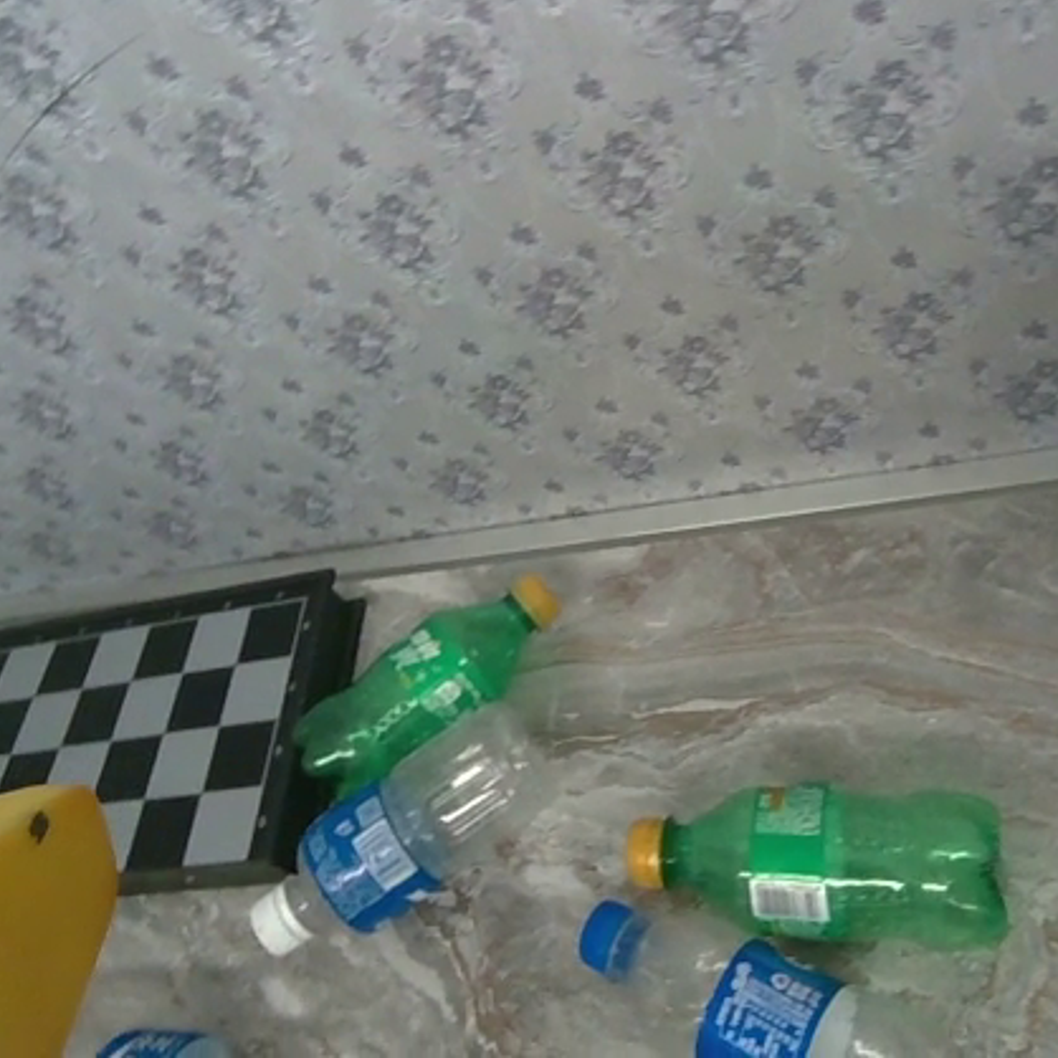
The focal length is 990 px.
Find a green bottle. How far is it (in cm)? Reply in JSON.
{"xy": [811, 861], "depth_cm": 40.3}
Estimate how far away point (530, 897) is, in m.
0.50
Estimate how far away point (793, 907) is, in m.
0.40
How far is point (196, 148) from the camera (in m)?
0.46
